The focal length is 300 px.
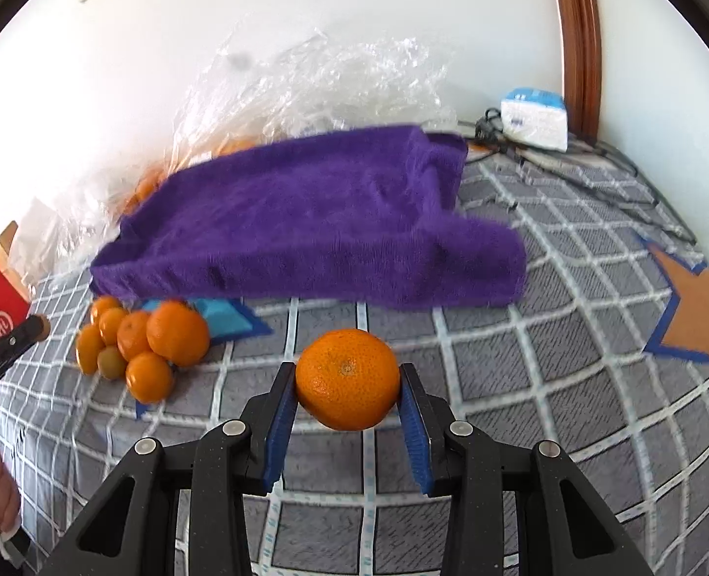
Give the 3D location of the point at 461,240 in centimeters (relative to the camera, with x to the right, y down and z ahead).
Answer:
(5.6, -2.5, 15.2)

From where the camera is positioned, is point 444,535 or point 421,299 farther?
point 421,299

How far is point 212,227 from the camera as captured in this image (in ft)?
0.887

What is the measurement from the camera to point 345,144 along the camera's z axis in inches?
12.03

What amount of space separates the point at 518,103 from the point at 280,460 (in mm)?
406

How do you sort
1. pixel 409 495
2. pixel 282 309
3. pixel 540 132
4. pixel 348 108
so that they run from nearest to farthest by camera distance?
pixel 409 495
pixel 282 309
pixel 540 132
pixel 348 108

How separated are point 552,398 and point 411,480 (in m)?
0.076

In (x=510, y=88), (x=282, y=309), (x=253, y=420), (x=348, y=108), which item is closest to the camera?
(x=253, y=420)

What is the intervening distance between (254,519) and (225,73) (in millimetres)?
480

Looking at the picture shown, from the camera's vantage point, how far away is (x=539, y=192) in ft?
0.740

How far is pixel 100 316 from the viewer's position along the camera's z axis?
18.8 centimetres

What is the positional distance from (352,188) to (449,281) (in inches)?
5.83

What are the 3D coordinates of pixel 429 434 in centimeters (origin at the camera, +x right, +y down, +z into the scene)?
(2.0, 3.9, 7.2)

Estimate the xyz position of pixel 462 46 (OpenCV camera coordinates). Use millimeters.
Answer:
(171, -378, 338)

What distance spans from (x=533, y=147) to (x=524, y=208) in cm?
17.1

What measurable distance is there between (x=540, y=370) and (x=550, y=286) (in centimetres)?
5.4

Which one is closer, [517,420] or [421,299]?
[517,420]

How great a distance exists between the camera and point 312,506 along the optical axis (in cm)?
10.4

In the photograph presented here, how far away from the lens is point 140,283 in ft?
0.681

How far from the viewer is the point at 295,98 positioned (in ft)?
1.189

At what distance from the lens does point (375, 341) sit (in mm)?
109

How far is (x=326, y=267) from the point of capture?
0.172m

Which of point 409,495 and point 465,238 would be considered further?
point 465,238
